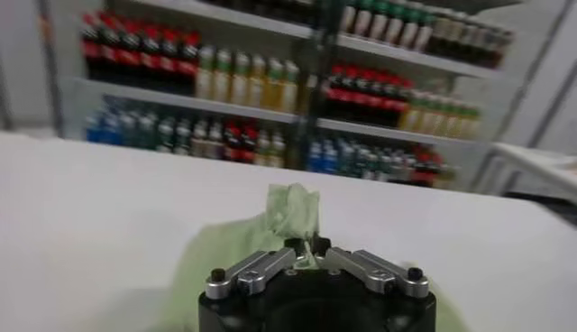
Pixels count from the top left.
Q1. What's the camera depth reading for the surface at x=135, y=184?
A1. Approx. 49.2 centimeters.

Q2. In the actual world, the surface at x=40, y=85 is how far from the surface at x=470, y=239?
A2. Approx. 219.9 centimeters.

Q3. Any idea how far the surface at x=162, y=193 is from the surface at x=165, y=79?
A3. Approx. 91.2 centimeters.

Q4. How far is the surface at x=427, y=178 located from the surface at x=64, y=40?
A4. Approx. 175.6 centimeters.

